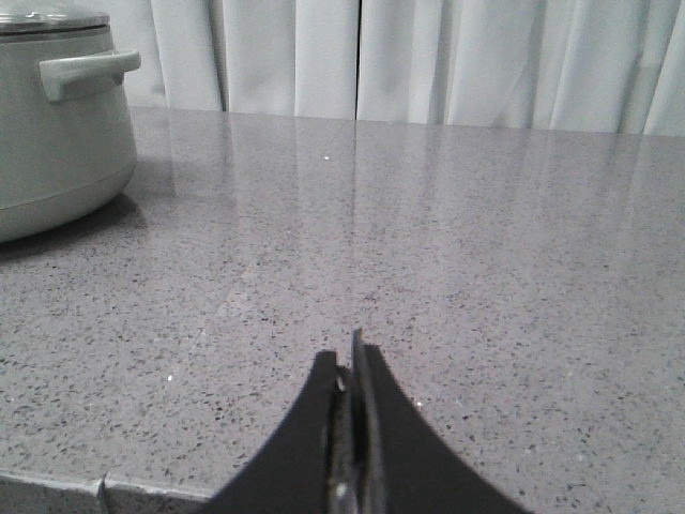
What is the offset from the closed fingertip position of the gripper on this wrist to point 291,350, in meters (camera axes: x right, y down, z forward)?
(-0.027, 0.022, 0.152)

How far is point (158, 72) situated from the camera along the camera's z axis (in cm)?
77.3

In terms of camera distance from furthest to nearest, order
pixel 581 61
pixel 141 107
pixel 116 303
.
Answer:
pixel 141 107, pixel 581 61, pixel 116 303

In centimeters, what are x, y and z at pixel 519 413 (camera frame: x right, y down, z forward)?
(7.9, 7.4, 23.1)

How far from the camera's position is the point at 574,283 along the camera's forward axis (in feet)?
1.108

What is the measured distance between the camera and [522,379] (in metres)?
0.252

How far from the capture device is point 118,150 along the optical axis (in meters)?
0.397

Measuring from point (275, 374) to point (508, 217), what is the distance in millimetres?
265

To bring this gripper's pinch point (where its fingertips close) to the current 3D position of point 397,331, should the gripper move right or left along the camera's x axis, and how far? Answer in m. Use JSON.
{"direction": "right", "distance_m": 0.029}

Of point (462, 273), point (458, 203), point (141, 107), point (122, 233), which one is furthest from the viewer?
point (141, 107)

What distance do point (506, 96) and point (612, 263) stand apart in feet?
1.363

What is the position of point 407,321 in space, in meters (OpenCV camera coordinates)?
(0.038, 0.043, 0.293)

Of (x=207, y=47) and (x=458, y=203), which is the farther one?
(x=207, y=47)

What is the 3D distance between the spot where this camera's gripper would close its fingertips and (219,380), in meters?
0.147

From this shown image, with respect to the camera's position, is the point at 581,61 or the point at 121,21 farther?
the point at 121,21

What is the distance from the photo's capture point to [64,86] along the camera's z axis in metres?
0.333

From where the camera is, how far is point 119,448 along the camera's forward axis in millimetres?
210

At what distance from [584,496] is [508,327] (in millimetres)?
108

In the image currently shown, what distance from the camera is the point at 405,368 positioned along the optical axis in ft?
0.842

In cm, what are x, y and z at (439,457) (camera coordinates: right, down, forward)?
(1.4, 2.9, 7.3)

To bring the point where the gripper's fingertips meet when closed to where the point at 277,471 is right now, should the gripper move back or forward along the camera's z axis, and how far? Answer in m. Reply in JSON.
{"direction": "back", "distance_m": 0.046}

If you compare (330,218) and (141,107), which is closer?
(330,218)

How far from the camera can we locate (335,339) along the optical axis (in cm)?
27.7

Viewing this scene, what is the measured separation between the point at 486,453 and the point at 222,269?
20.1 centimetres

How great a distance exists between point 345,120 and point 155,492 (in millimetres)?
631

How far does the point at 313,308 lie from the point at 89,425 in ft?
0.418

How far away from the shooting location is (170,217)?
0.420 m
